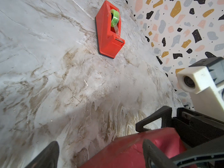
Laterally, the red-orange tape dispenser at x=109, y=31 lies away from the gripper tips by 0.027 metres to the right.
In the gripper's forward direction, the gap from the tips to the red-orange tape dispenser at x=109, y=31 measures 0.272 metres.
